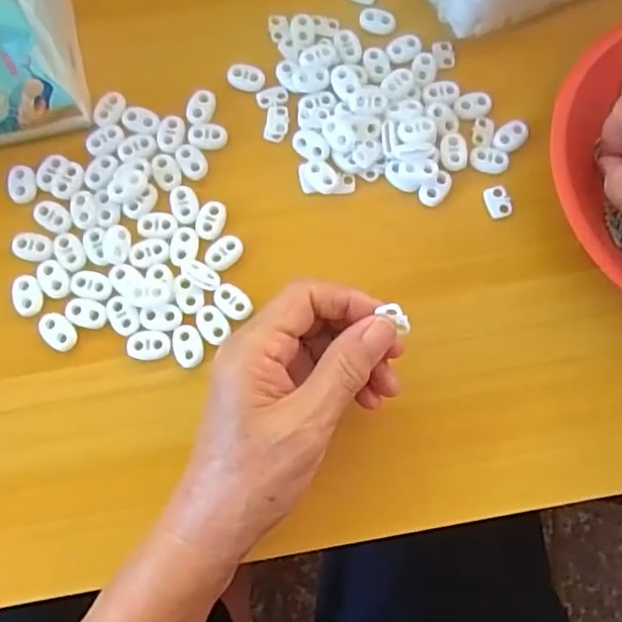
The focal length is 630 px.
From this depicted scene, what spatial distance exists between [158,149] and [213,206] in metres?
0.049

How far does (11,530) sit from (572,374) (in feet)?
0.987

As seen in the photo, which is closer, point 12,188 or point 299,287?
point 299,287

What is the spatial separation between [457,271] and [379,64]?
13.4cm

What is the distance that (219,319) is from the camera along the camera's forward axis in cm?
34.1

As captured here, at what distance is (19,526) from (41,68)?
228mm

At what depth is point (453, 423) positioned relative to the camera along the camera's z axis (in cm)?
34.5

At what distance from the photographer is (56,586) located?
308 mm

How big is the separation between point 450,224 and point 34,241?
9.19 inches

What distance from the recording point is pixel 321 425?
26.9 cm

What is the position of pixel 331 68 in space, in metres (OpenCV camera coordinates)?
(0.012, -0.143, 0.368)

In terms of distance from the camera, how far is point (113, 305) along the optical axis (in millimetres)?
340

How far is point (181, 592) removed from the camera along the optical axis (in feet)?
0.880

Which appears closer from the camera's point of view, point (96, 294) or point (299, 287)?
point (299, 287)

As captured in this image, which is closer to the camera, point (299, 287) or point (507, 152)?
point (299, 287)

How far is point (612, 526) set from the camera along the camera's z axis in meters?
0.821

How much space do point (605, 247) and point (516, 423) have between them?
4.13 inches

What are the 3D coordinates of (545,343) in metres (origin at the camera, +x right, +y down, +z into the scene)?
(0.130, 0.018, 0.349)

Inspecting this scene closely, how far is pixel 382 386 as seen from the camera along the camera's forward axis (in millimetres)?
305

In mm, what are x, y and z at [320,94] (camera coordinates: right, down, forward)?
(5, -128, 368)

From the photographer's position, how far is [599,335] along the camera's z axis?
348mm
